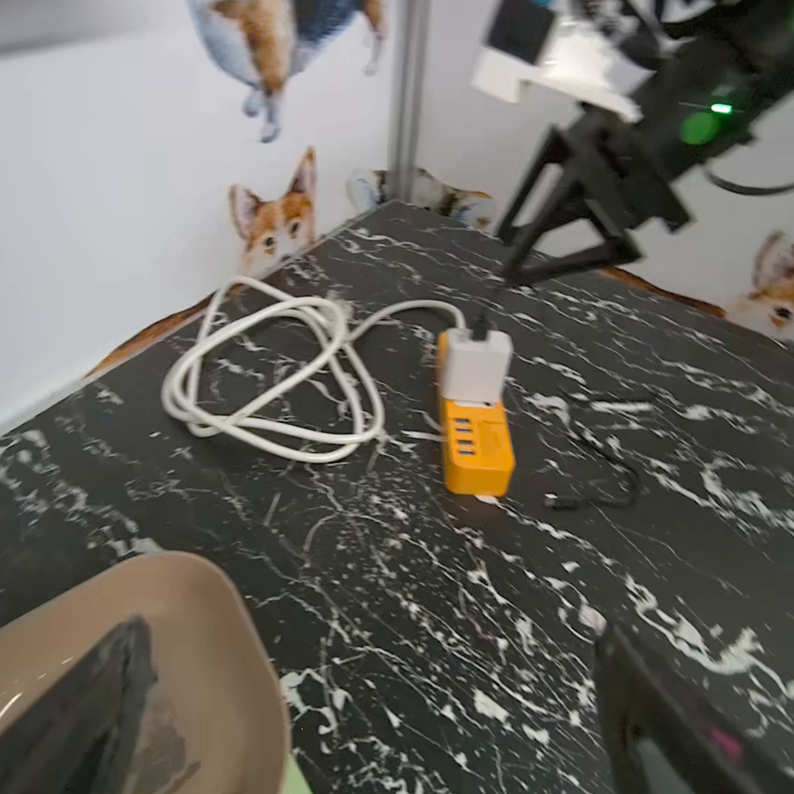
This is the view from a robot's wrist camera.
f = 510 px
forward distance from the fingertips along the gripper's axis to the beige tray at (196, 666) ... 105mm.
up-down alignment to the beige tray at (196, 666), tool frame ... Down by 160mm.
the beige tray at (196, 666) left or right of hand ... Left.
